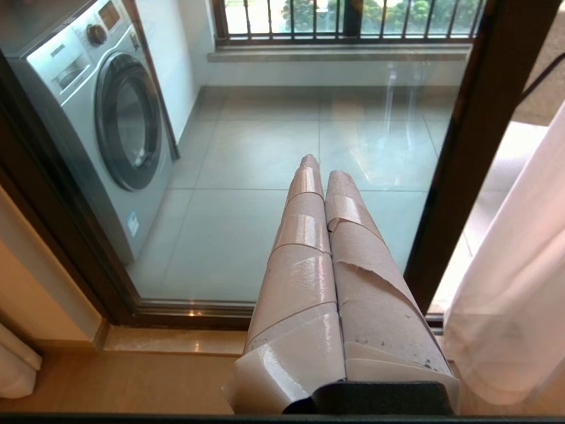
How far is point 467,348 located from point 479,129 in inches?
31.54

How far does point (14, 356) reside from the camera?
3.714 ft

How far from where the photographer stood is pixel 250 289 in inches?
46.44

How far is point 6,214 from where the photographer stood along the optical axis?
839 mm

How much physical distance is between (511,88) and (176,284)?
1.007 metres

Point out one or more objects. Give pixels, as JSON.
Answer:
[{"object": "door glass", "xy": [243, 224]}]

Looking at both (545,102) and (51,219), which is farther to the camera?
(545,102)

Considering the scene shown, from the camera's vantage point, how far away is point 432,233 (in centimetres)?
87.7

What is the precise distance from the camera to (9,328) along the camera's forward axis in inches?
44.90

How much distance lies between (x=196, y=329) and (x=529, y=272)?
38.25 inches

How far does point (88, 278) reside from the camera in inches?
41.74

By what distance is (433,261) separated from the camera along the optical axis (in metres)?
0.952

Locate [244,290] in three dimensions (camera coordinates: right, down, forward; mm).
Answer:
(-118, 242, 1188)

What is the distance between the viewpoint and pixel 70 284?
41.98 inches

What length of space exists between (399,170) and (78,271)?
0.867 meters

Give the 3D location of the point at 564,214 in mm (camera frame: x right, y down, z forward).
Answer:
(564, 4, 750)
